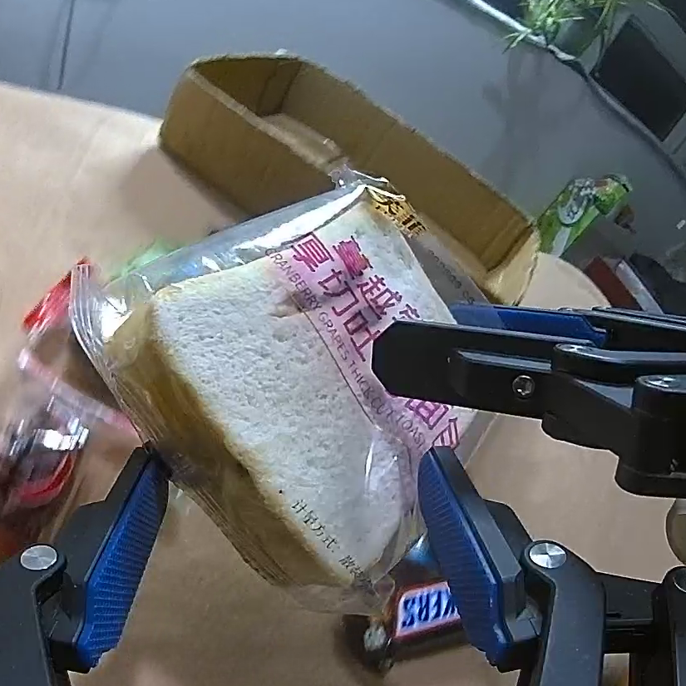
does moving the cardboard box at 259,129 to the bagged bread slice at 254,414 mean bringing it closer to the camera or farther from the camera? closer
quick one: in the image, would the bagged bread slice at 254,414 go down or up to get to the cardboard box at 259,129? up
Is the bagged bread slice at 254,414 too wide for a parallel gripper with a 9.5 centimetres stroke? No.
